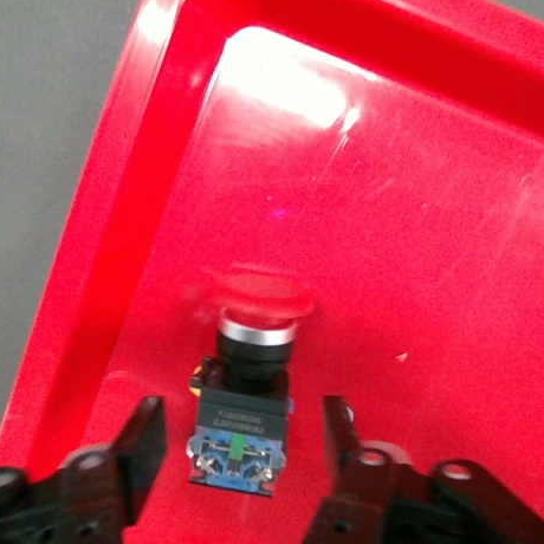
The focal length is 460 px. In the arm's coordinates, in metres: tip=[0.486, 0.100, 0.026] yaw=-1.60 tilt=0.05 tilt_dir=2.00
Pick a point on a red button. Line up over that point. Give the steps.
Red button: pixel (244, 384)
Going straight down, the gripper lands at: (244, 437)
Offset right in the image ≈ 0.000 m
Offset up in the image ≈ 0.020 m
Image right, in the arm's axes = (cos(yaw), sin(yaw)) = (cos(-1.60), sin(-1.60)) = (-0.029, -1.000)
Image up, in the arm's axes = (-sin(yaw), cos(yaw)) = (1.000, -0.029)
Move = offset right · image right + offset up · image up = 0.000 · (-0.029, -1.000) + 0.020 · (1.000, -0.029) = (0.020, -0.001) m
Goal = tip + move = (0.486, 0.100) + (0.020, -0.001) = (0.506, 0.099) m
Length of the move = √(0.020² + (-0.001)²) = 0.02002 m
Lined up before the move (within 0.02 m)? 0.02002 ≥ 0.02, so no
